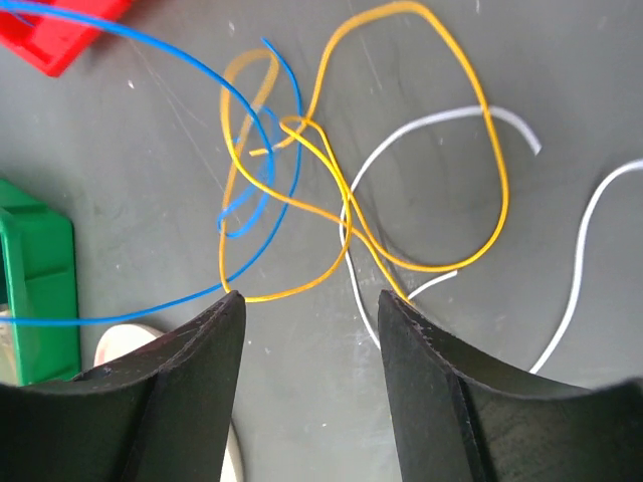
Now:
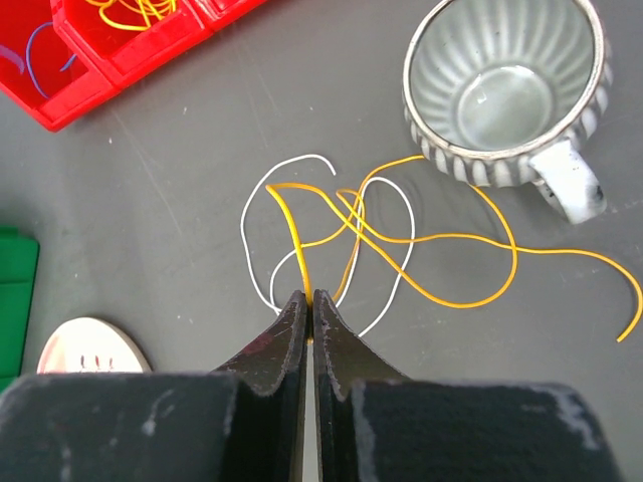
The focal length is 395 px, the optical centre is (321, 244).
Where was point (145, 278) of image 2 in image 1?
[199, 282]
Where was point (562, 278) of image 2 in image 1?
out of view
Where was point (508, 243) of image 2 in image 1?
out of view
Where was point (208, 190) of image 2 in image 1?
[278, 162]
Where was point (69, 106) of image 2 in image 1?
[64, 36]
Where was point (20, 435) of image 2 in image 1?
on the gripper
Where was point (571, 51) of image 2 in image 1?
out of view
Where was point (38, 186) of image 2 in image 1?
[59, 149]
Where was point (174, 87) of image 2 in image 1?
out of view
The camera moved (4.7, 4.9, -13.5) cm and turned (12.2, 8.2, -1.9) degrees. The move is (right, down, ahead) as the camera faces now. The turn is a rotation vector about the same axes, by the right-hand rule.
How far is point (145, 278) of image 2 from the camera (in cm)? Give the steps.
Match in image 1: (199, 282)
Lens distortion: small
Corrected for the turn = (199, 282) rotated by (-12.2, -8.2, 1.9) degrees = (123, 370)
Parallax in y = 370 - 278 = 92 px
Pixels from centre = 370 - 244 = 126 px
Depth = (focal length · move down - pixels from centre · move ahead) / parallax = (395 · 4.9 - 126 · (-13.5)) / 92 = (1935.5 - (-1701)) / 92 = 3636.5 / 92 = 39.5 cm
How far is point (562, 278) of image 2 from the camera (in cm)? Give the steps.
Match in image 1: out of view, so can't triangulate
Depth ≈ 23.1 cm
